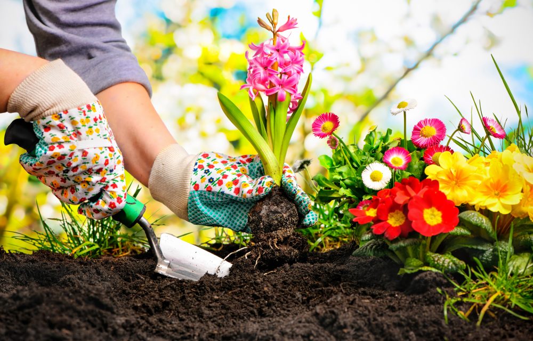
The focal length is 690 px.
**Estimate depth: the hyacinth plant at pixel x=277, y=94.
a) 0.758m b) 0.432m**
a

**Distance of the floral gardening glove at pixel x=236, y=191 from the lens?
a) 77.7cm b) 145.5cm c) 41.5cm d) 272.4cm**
a

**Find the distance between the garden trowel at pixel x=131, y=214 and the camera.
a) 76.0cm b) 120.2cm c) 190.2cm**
a

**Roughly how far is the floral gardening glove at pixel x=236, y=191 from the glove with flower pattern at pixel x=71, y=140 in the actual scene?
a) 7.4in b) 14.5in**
a

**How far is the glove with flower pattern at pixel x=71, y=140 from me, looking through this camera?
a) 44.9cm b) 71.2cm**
b

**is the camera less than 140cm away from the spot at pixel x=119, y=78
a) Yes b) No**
a

